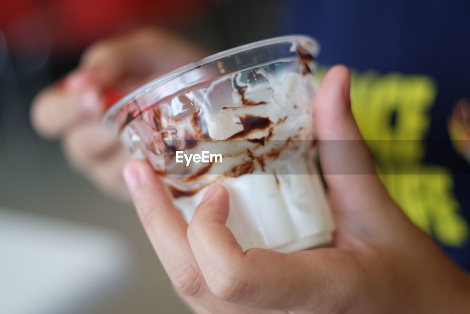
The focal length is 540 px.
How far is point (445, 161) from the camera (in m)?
0.267
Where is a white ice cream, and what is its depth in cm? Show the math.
Position in the image: (271, 188)
Opposite edges: (258, 74), (285, 251)
Size in the image = √((285 − 258)² + (251 − 74)²) = 179 px
Real size ≈ 6.3 cm
Distance = focal length × real size ÷ size in the image = 540 × 6.3 ÷ 179 = 19.0 cm
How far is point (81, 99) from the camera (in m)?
0.277
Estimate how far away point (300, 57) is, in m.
0.189
